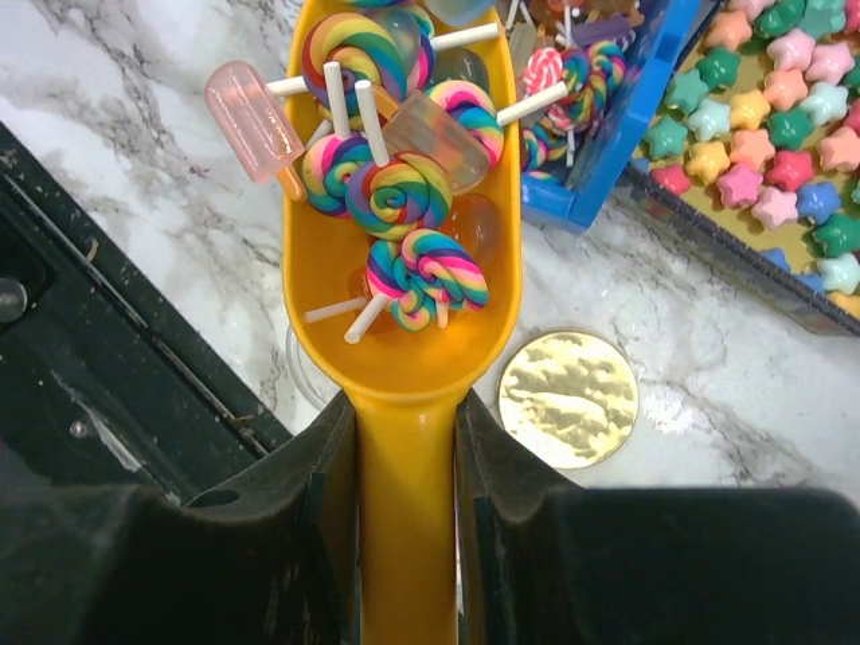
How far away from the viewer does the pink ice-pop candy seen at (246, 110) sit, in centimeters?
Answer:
12.3 cm
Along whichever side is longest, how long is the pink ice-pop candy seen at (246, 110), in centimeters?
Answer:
3.6 cm
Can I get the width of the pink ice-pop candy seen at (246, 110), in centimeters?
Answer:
1.4 cm
